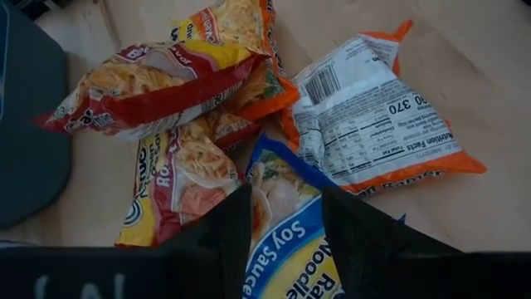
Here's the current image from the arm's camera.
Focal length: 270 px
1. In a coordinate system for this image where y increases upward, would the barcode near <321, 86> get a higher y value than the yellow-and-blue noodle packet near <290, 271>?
Yes
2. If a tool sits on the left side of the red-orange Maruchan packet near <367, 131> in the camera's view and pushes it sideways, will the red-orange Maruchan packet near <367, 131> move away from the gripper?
Yes
